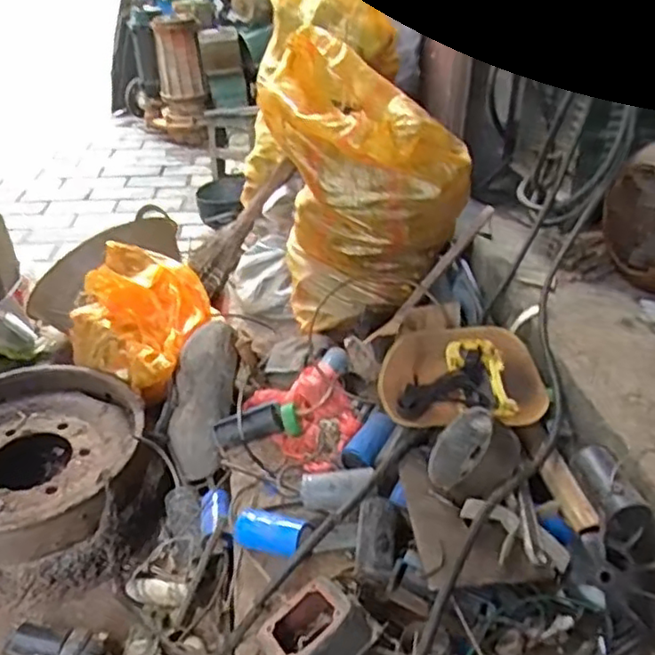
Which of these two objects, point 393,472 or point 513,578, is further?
point 393,472

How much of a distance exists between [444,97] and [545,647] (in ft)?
4.04

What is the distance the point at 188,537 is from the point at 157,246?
75.8cm

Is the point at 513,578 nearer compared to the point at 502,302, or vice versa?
the point at 513,578

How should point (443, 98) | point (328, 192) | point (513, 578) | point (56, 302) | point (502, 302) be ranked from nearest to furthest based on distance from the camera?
point (513, 578) < point (328, 192) < point (502, 302) < point (56, 302) < point (443, 98)

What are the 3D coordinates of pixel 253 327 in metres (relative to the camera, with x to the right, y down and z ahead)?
(-0.167, 0.001, 1.427)

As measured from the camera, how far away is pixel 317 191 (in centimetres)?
112.3

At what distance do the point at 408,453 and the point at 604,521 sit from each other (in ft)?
0.91

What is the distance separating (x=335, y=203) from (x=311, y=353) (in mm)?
277

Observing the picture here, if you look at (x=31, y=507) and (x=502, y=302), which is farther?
(x=502, y=302)

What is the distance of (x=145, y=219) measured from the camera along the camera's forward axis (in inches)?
58.58

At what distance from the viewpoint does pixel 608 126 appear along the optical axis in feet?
4.07

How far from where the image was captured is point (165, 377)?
3.957 ft

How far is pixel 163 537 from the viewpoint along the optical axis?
1056mm

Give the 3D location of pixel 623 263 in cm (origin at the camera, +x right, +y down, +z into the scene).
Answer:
(55.1, -11.8, 118.2)

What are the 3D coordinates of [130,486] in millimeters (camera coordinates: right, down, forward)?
(-329, 265, 1059)

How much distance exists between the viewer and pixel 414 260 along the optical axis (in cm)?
123.7

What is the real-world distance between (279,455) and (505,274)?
0.56 metres

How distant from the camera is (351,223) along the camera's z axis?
3.751 feet

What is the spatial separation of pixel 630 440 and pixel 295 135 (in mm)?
743

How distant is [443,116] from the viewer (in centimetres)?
156.7

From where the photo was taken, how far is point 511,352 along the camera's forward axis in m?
1.06

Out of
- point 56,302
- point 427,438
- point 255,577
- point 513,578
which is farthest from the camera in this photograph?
point 56,302
